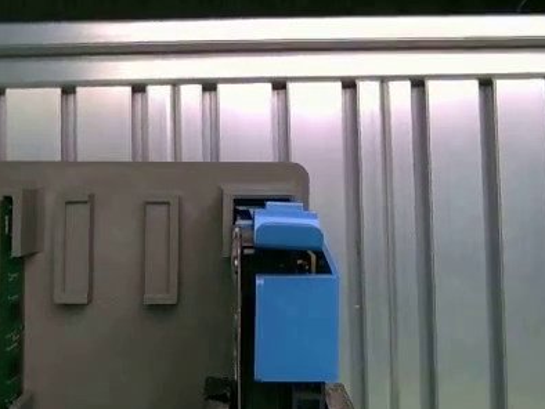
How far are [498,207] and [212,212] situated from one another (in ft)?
0.538

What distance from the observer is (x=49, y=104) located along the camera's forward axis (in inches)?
11.67

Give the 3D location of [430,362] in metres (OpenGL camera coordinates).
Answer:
(0.089, -0.089, -0.320)

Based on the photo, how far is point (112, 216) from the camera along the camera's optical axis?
293mm

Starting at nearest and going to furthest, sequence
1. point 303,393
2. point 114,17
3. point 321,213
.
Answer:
1. point 303,393
2. point 321,213
3. point 114,17

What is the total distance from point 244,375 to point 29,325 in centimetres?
20.2

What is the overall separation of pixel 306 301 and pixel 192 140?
0.191 m

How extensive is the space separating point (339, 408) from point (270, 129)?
198mm

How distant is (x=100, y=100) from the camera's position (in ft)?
0.980

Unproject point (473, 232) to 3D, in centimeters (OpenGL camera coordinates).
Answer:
(11.4, -1.6, -32.0)

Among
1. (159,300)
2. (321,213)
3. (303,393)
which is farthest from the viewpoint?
(321,213)

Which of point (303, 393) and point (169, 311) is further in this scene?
point (169, 311)

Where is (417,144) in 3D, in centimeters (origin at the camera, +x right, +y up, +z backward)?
(8.3, 3.5, -31.8)

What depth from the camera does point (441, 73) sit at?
31.5cm

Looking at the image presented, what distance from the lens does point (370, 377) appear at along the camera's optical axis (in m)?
0.318

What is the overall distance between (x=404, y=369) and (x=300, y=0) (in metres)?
0.934

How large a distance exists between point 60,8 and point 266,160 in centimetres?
94.6

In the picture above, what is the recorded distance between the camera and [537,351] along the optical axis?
32.5 cm

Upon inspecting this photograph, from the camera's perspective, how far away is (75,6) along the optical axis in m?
1.065

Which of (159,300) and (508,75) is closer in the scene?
(159,300)

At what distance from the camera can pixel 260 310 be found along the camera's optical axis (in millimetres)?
130

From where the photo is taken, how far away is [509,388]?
32.4 centimetres
